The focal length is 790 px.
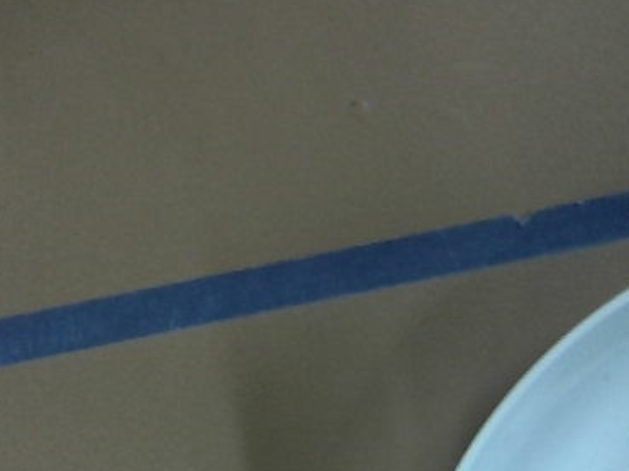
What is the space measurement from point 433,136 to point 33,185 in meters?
0.084

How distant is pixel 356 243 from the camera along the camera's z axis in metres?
0.166

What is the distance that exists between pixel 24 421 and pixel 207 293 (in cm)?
4.7

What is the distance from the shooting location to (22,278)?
0.164 metres

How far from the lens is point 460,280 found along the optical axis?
167mm

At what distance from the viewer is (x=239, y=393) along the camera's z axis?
0.165 meters

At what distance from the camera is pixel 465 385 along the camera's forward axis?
0.167 metres

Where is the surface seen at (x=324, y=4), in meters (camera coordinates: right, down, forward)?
(0.002, -0.048, 0.168)

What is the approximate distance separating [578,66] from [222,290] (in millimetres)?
88

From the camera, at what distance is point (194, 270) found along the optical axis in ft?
0.542

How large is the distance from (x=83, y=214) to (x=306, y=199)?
0.047 m

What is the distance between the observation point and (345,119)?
16.7 centimetres

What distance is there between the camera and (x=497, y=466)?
0.160m

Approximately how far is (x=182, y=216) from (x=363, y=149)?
40 mm

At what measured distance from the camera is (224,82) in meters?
0.167

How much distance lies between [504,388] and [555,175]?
0.152ft

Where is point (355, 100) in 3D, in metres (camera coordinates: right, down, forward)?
(0.008, -0.028, 0.167)

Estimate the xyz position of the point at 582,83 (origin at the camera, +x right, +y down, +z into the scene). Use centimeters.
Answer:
(5.6, -3.2, 16.9)
